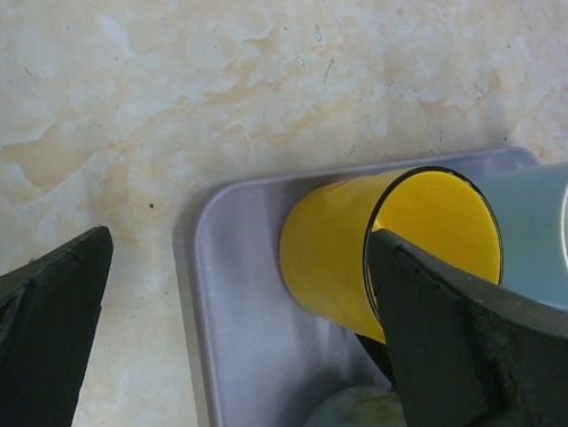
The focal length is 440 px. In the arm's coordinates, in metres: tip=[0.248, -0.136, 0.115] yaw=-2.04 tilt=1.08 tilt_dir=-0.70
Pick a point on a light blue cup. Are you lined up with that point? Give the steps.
Light blue cup: pixel (542, 206)
Where the gripper would land if lowered straight down: (170, 247)
Offset right in the image ≈ 0.174 m
Offset up in the image ≈ 0.020 m
Image right, in the arm's axes = (cos(yaw), sin(yaw)) = (cos(-2.04), sin(-2.04)) = (-0.452, -0.892)
Image up, in the arm's axes = (-sin(yaw), cos(yaw)) = (0.892, -0.452)
Move = offset right * image right + offset up * image up = 0.174 * (-0.452, -0.892) + 0.020 * (0.892, -0.452) = (-0.061, -0.164) m
Target = tip + move = (0.248, -0.136) + (-0.061, -0.164) = (0.187, -0.300) m
Distance to move = sqrt((-0.061)^2 + (-0.164)^2) = 0.175 m
Lined up (within 0.02 m)? 0.175 >= 0.02, so no
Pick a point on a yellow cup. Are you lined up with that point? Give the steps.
Yellow cup: pixel (431, 206)
Where the gripper would land if lowered straight down: (170, 247)
Offset right in the image ≈ 0.129 m
Offset up in the image ≈ 0.022 m
Image right, in the arm's axes = (cos(yaw), sin(yaw)) = (cos(-2.04), sin(-2.04)) = (-0.452, -0.892)
Image up, in the arm's axes = (-sin(yaw), cos(yaw)) = (0.892, -0.452)
Move = offset right * image right + offset up * image up = 0.129 * (-0.452, -0.892) + 0.022 * (0.892, -0.452) = (-0.039, -0.125) m
Target = tip + move = (0.248, -0.136) + (-0.039, -0.125) = (0.209, -0.261) m
Distance to move = sqrt((-0.039)^2 + (-0.125)^2) = 0.131 m
Lined up (within 0.02 m)? 0.131 >= 0.02, so no
